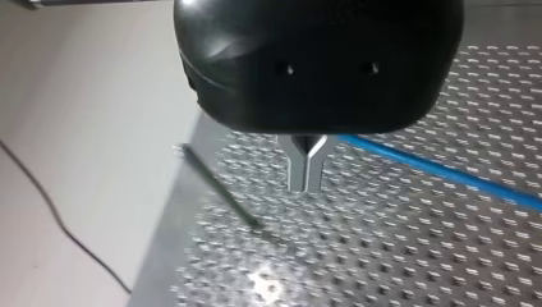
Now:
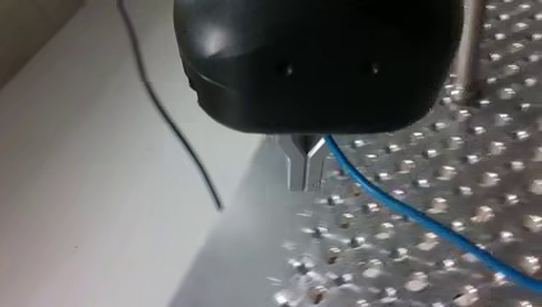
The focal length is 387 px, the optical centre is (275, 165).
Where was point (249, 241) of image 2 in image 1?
out of view
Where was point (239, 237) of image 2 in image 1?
out of view
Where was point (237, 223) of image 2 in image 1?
out of view
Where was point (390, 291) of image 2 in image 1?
out of view
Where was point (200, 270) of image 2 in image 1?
out of view
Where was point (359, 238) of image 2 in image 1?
out of view
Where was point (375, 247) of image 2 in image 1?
out of view
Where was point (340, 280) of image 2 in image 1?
out of view
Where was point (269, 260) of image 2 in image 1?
out of view
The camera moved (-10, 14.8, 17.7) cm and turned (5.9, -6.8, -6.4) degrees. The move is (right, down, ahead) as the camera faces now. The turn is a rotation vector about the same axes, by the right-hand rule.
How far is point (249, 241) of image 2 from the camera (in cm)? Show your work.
Same point in image 1: out of view, so can't triangulate
Depth ≈ 21.2 cm
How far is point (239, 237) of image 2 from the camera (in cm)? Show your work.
Same point in image 1: out of view, so can't triangulate
Depth ≈ 21.5 cm
